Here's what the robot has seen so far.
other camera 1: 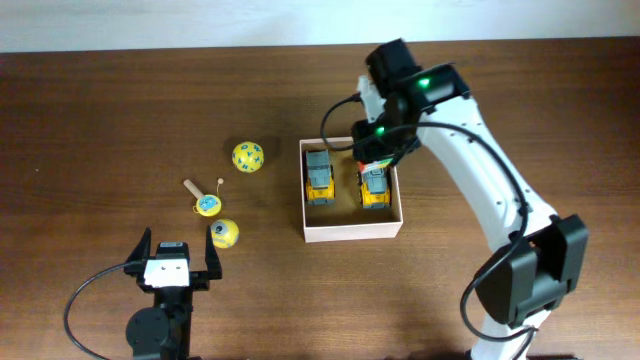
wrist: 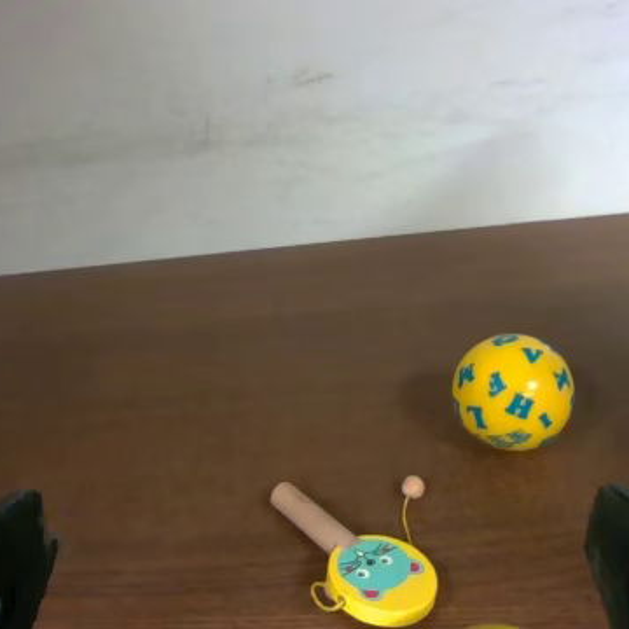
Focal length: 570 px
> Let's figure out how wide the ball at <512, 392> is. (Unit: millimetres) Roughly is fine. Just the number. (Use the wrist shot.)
64
